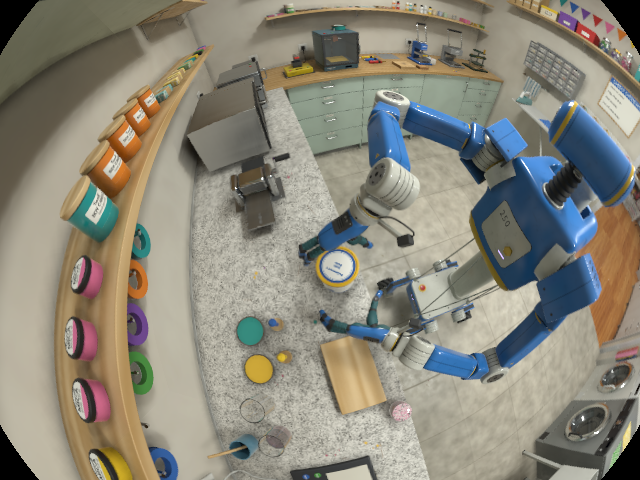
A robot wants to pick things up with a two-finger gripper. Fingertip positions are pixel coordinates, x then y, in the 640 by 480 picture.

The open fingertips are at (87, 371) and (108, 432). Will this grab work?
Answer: Yes

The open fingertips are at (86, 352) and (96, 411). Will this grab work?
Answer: No

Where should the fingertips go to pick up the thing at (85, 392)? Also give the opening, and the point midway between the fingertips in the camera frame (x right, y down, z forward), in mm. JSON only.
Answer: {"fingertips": [[91, 370], [104, 430]], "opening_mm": 74, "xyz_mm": [-253, 182, 109]}

